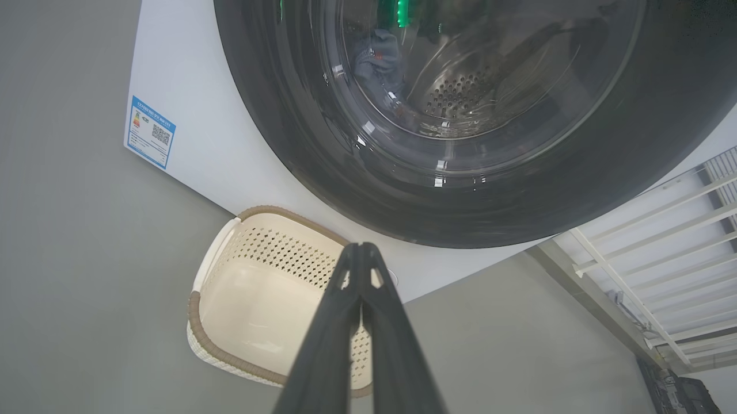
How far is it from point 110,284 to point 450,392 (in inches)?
24.87

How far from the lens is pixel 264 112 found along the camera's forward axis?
0.297 m

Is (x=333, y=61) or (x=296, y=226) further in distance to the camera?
(x=296, y=226)

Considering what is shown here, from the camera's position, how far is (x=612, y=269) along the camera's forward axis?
1.227 m

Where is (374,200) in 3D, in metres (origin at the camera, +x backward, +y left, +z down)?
(-0.355, -0.008, 0.001)

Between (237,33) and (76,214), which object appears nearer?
(237,33)

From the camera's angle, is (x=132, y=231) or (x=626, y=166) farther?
(x=132, y=231)

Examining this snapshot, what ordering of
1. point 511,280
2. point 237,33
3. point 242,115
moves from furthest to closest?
point 511,280, point 242,115, point 237,33

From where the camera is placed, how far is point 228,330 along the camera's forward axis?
412 mm

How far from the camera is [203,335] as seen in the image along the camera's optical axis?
286 mm

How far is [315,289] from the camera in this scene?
1.702ft

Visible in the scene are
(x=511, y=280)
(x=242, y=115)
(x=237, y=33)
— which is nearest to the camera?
(x=237, y=33)

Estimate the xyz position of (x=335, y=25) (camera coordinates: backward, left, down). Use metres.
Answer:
(-0.284, 0.034, -0.179)

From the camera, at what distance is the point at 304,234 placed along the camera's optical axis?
1.476ft

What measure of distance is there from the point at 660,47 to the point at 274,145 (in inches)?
14.51

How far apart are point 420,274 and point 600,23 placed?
0.407m

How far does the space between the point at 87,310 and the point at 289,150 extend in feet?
1.009

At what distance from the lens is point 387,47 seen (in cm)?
35.4

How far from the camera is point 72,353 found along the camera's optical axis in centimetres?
28.9

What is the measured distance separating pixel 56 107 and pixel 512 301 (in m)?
1.237

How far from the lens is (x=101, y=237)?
364mm

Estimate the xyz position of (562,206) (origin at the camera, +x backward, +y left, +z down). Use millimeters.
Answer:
(-302, -210, 7)

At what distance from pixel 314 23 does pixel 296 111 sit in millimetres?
86
